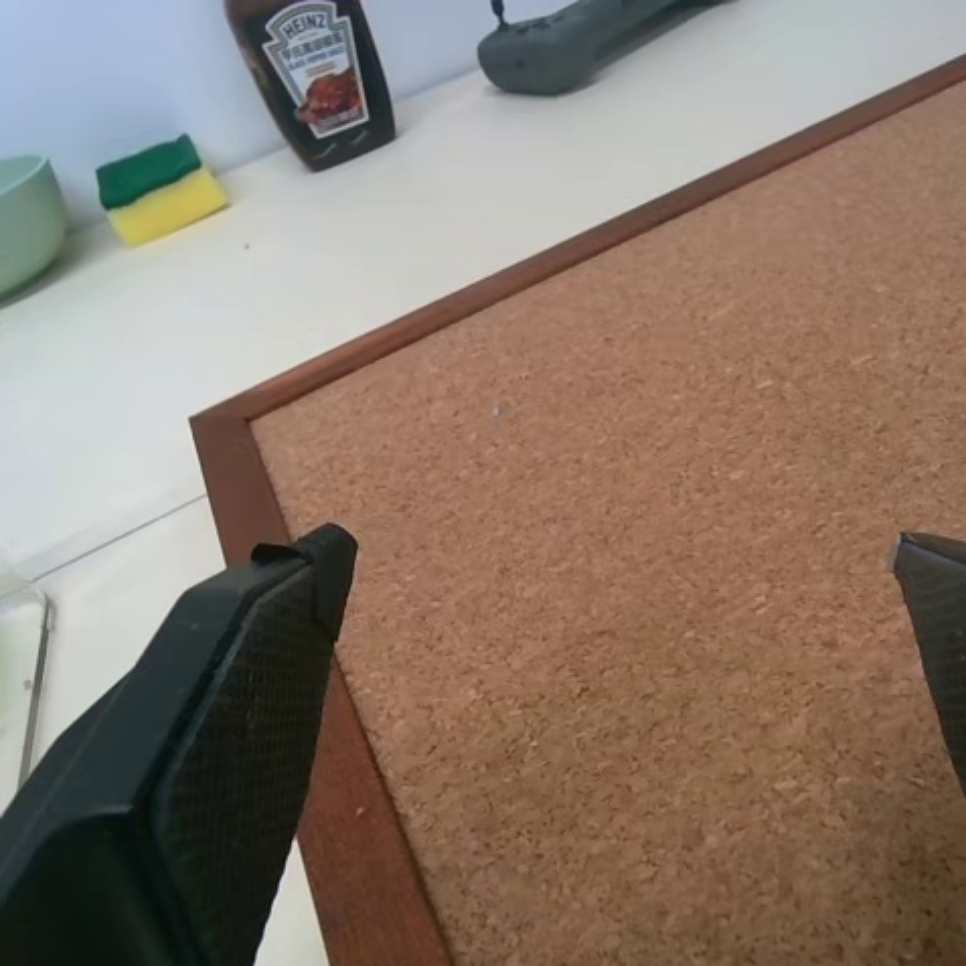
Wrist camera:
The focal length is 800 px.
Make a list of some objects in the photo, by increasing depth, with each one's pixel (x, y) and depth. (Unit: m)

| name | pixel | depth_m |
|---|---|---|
| yellow green sponge | [158, 191] | 0.467 |
| Heinz sauce bottle | [316, 67] | 0.470 |
| dark gray device | [555, 53] | 0.482 |

